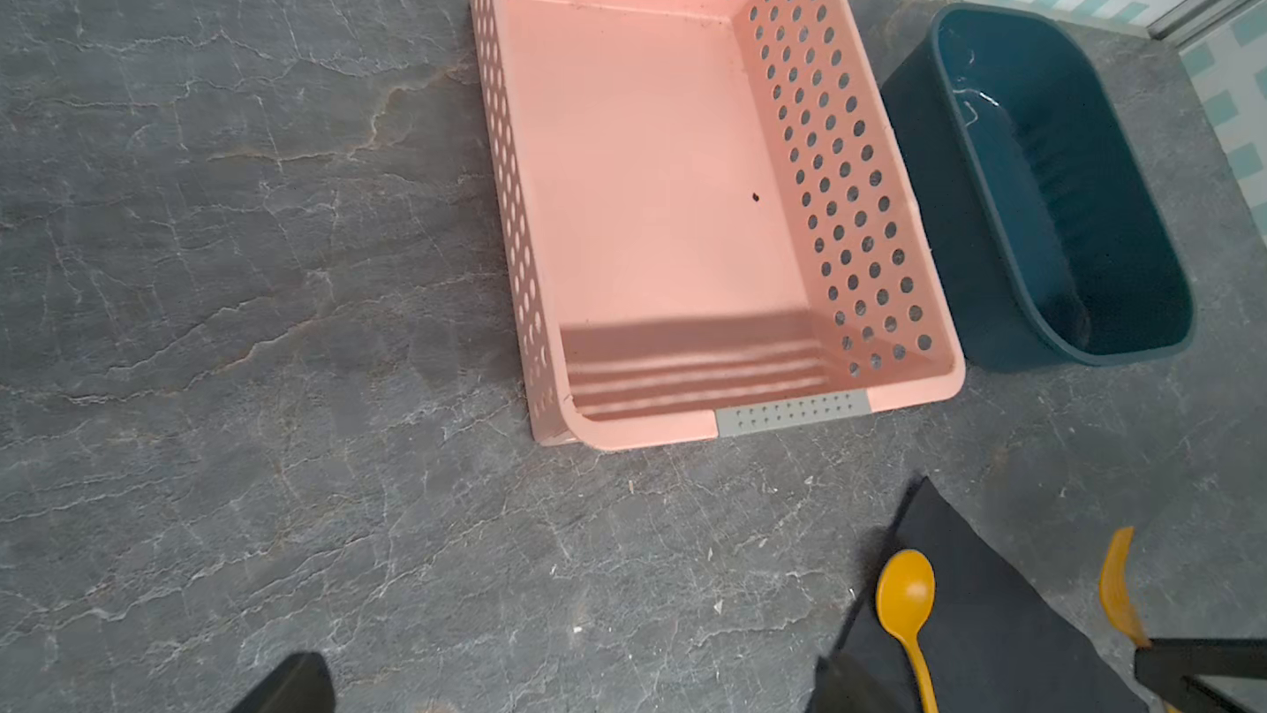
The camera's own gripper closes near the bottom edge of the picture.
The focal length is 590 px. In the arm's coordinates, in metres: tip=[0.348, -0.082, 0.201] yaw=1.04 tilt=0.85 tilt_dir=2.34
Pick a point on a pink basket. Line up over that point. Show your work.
Pink basket: pixel (837, 163)
Going straight down, the gripper lands at: (439, 621)
Offset right in the picture ≈ 0.211 m
Offset up in the picture ≈ 0.231 m
Picture right, in the arm's axes = (cos(yaw), sin(yaw)) = (cos(1.04), sin(1.04)) = (0.506, 0.862)
Picture up, in the arm's axes = (-sin(yaw), cos(yaw)) = (-0.862, 0.506)
Move = offset right * picture right + offset up * picture up = 0.211 * (0.506, 0.862) + 0.231 * (-0.862, 0.506) = (-0.092, 0.299) m
Goal = tip + move = (0.348, -0.082) + (-0.092, 0.299) = (0.256, 0.217) m
Length of the move = sqrt((-0.092)^2 + 0.299^2) = 0.313 m
Lined up before the move (within 0.02 m)? 0.313 >= 0.02, so no
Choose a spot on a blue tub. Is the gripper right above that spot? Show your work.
Blue tub: pixel (931, 142)
Going straight down, the gripper lands at: (439, 621)
Offset right in the picture ≈ 0.298 m
Offset up in the picture ≈ 0.267 m
Picture right, in the arm's axes = (cos(yaw), sin(yaw)) = (cos(1.04), sin(1.04)) = (0.506, 0.862)
Picture up, in the arm's axes = (-sin(yaw), cos(yaw)) = (-0.862, 0.506)
Move = offset right * picture right + offset up * picture up = 0.298 * (0.506, 0.862) + 0.267 * (-0.862, 0.506) = (-0.079, 0.392) m
Goal = tip + move = (0.348, -0.082) + (-0.079, 0.392) = (0.269, 0.310) m
Length of the move = sqrt((-0.079)^2 + 0.392^2) = 0.400 m
Lined up (within 0.02 m)? 0.400 >= 0.02, so no
